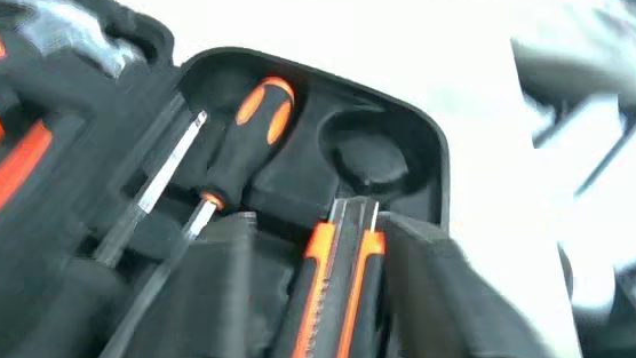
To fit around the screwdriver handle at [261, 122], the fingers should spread 21 mm.
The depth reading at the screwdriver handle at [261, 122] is 211 mm.
